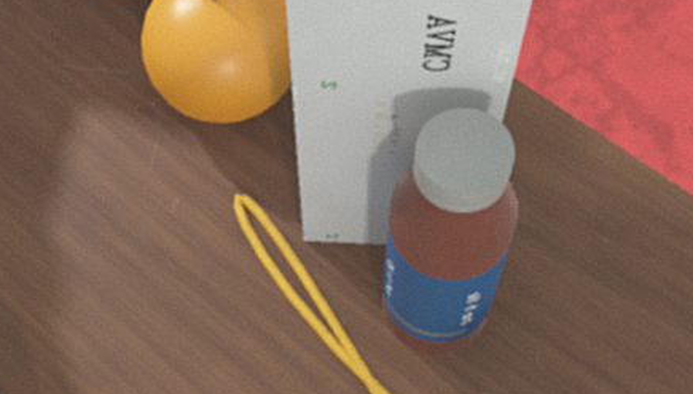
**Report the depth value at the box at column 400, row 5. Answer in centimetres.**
Maybe 34 cm.

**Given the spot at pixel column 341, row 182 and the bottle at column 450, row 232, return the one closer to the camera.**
The closer one is the bottle at column 450, row 232.

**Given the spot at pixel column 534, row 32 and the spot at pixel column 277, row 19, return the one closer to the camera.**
Closer: the spot at pixel column 277, row 19

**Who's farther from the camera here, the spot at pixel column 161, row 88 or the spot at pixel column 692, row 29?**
The spot at pixel column 692, row 29 is the more distant one.

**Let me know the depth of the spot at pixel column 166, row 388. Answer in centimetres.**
Roughly 46 cm.

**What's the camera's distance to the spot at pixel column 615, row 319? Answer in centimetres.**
48 cm from the camera.

